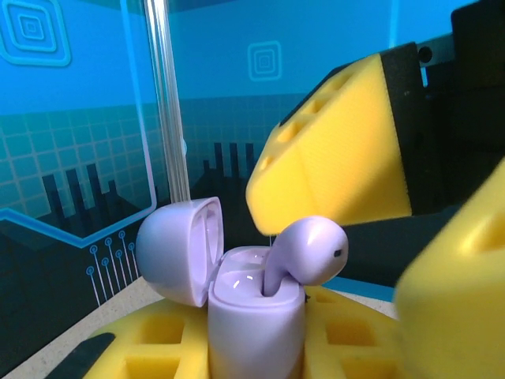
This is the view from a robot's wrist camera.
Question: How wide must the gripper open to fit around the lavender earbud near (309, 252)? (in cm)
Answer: 1.9

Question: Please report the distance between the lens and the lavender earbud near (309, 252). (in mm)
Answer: 62

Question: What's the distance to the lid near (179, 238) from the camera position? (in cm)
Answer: 5.8

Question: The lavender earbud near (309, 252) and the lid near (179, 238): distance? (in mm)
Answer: 26

